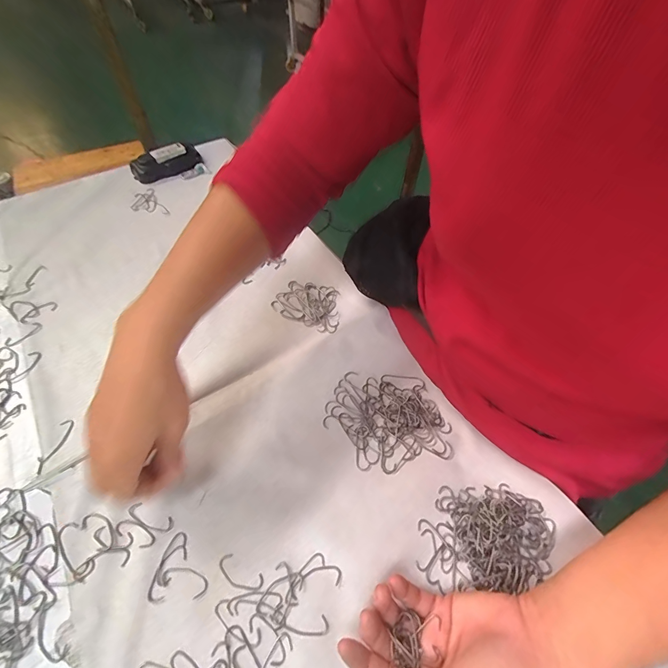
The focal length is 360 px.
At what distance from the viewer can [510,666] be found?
202 millimetres

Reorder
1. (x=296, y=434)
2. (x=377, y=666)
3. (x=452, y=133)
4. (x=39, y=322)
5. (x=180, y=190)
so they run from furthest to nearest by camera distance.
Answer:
(x=180, y=190)
(x=39, y=322)
(x=296, y=434)
(x=377, y=666)
(x=452, y=133)

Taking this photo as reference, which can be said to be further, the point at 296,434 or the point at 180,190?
the point at 180,190

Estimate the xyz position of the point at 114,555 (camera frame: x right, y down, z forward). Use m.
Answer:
(-0.175, 0.176, 0.284)

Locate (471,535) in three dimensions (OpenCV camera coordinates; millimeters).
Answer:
(114, 167, 295)

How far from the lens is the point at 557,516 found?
307 mm

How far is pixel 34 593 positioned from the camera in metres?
0.270

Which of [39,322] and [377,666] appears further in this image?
[39,322]

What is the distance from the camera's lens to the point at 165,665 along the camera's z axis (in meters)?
0.250

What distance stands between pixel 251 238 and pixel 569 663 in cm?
34.0

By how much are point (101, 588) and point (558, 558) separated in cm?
36.3

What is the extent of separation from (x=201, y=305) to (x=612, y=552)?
0.331 m

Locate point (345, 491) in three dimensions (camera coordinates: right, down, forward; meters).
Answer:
(0.010, 0.141, 0.318)

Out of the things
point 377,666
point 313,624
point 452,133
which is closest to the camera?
point 452,133

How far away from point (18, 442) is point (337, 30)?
428mm

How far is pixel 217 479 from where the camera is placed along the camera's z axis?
1.043 ft

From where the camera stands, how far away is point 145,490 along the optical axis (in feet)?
0.862

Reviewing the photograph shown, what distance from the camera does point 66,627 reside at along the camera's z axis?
26.0 centimetres

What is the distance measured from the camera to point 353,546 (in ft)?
0.959

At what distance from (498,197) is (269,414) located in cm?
27.2

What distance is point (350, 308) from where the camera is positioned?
432mm

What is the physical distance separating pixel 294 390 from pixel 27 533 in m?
0.246

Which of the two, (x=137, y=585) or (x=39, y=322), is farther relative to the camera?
(x=39, y=322)
